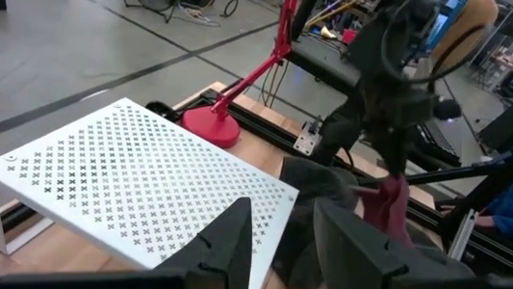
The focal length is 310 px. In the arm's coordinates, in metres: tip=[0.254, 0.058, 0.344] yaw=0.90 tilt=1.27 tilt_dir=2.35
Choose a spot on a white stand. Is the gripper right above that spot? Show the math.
White stand: pixel (140, 189)
Going straight down, the gripper lands: below the picture
Error right in the picture ~ -0.078 m
Error up in the picture ~ 0.161 m
Picture right, in the arm's axes = (cos(yaw), sin(yaw)) = (cos(0.90), sin(0.90)) = (0.622, 0.783)
Picture up, in the arm's axes = (-sin(yaw), cos(yaw)) = (-0.783, 0.622)
Move = error right * picture right + error up * picture up = -0.078 * (0.622, 0.783) + 0.161 * (-0.783, 0.622) = (-0.175, 0.039) m
New position = tip + move = (0.254, 0.058) + (-0.175, 0.039) = (0.079, 0.097) m
Distance to move = sqrt((-0.175)**2 + 0.039**2) = 0.179 m
Lined up (within 0.02 m)? 0.179 >= 0.02, so no
